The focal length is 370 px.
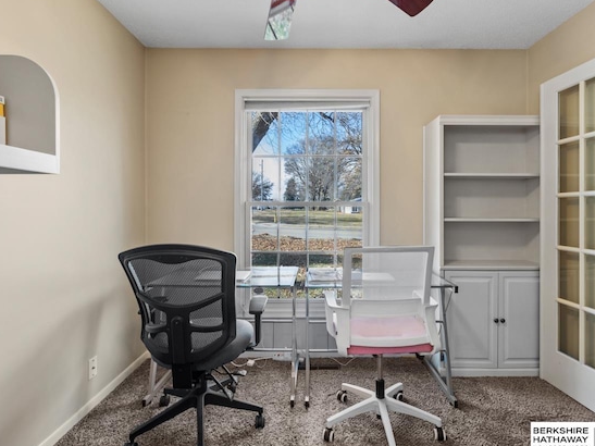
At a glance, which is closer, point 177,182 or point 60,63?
point 60,63

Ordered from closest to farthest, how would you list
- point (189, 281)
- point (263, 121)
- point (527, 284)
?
point (189, 281)
point (527, 284)
point (263, 121)

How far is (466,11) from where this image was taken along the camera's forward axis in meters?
2.41

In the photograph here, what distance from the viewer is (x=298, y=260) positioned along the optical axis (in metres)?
3.14

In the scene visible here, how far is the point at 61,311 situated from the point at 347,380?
182 cm

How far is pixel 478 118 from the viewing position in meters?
2.68

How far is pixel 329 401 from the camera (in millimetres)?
2319

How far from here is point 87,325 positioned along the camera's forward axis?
2.26 m

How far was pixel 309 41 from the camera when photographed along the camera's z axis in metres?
2.88

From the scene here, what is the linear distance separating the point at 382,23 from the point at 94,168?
2137 mm

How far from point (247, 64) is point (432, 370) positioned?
8.83 feet

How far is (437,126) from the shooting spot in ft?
8.83

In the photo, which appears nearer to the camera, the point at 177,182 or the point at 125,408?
the point at 125,408

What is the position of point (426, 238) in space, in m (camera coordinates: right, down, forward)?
(1.04, 0.13, 2.97)

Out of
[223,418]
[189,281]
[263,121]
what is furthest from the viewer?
[263,121]

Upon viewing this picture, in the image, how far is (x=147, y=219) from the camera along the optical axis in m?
3.07

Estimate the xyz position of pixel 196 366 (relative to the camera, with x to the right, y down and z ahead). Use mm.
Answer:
(-483, 686, 1811)

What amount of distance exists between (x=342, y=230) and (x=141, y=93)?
1.94 metres

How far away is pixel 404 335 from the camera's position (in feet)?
6.29

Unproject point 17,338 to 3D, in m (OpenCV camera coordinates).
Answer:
(-1.26, 0.52, 1.73)

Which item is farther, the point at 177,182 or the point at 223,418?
the point at 177,182

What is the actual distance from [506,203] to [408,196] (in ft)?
2.52

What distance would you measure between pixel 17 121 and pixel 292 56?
2325 millimetres
